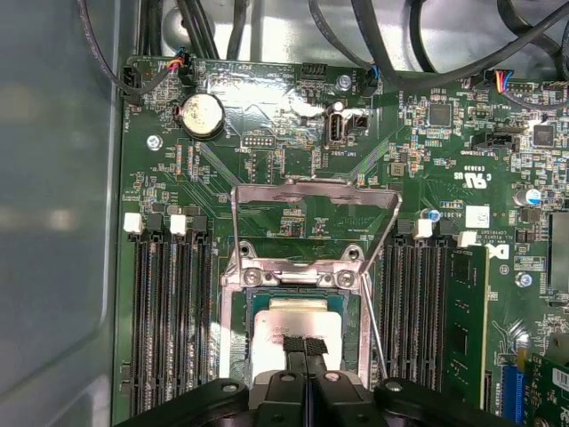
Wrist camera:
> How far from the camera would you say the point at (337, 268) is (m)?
0.178 m.
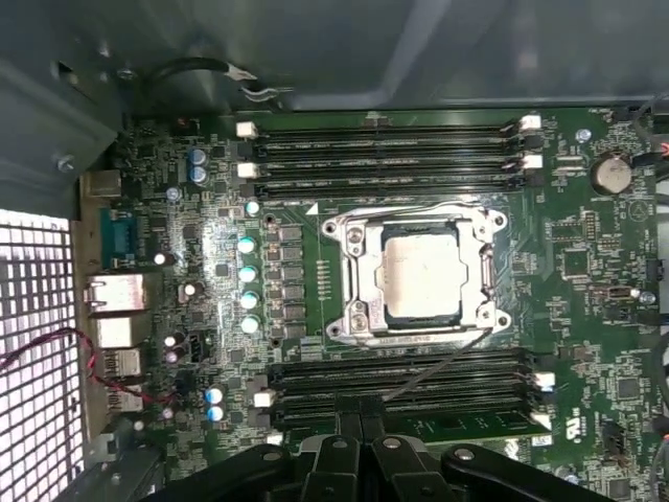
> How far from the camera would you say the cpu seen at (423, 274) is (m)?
0.223 m.
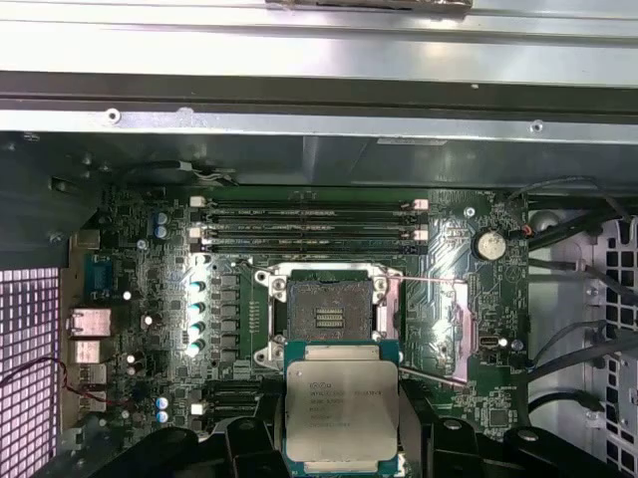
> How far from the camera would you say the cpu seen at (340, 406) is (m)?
0.151 m.
